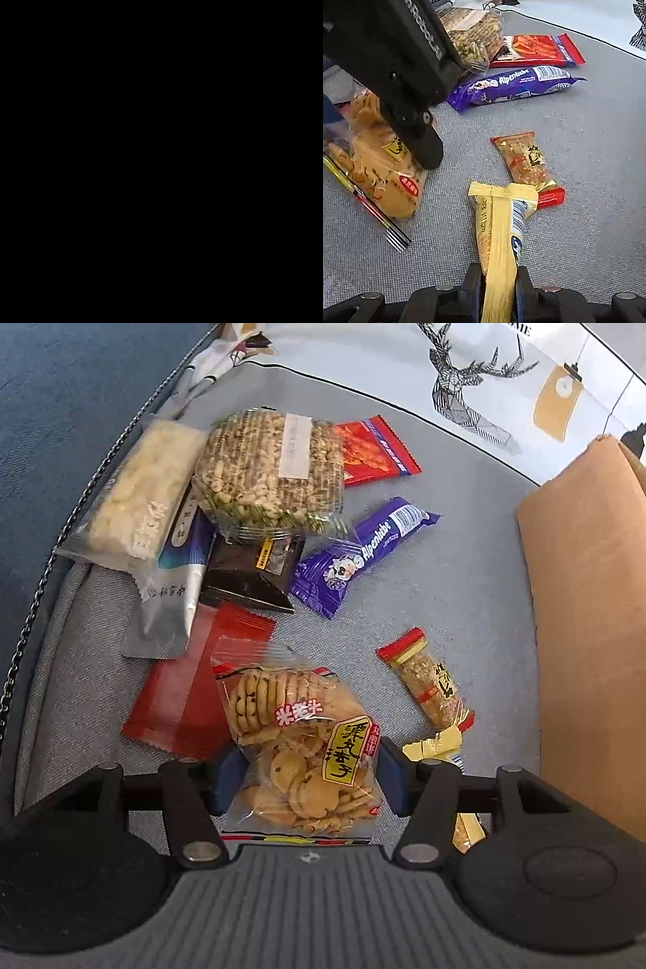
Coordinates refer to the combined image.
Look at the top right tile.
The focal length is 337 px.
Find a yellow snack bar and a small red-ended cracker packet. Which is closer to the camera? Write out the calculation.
Yellow snack bar: at (498, 234), depth ~ 14.3 cm
Small red-ended cracker packet: at (527, 167), depth ~ 21.1 cm
Compare the depths: 14.3 < 21.1
Answer: yellow snack bar
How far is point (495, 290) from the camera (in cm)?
11.6
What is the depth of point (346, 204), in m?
0.19
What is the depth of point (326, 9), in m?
0.09
